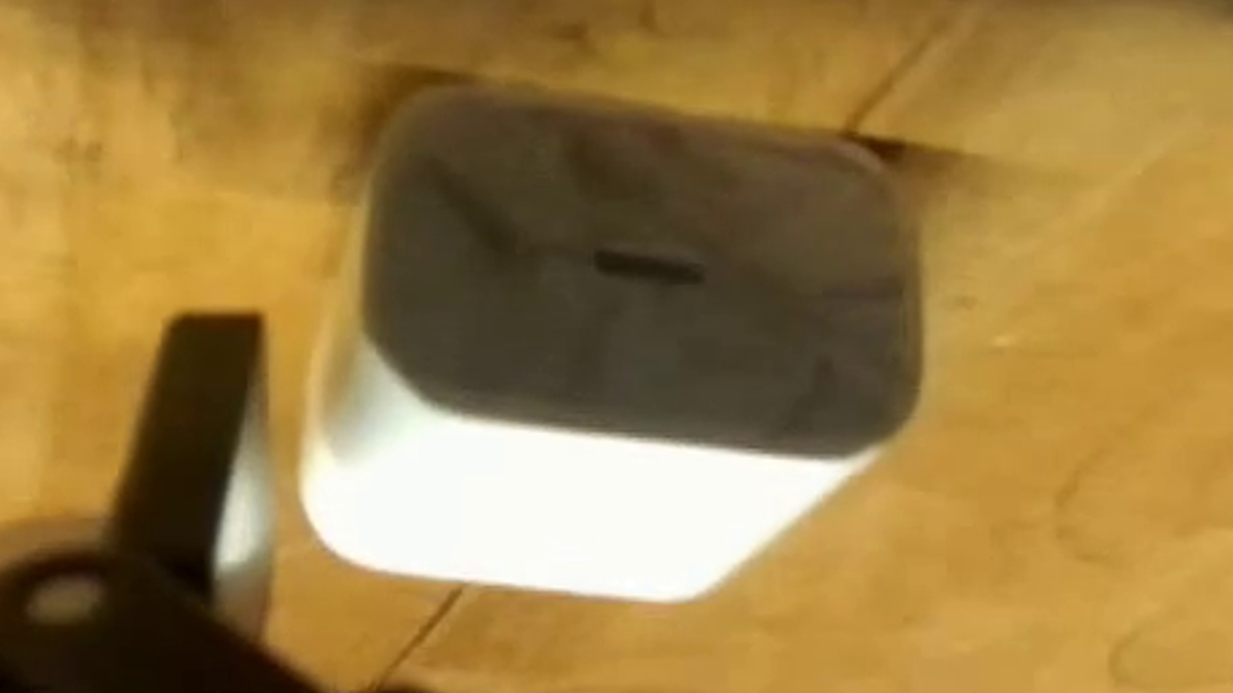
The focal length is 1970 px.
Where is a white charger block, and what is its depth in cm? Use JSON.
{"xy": [619, 358], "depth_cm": 14.4}
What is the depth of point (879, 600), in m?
0.289
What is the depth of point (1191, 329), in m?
0.191
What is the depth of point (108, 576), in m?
0.112
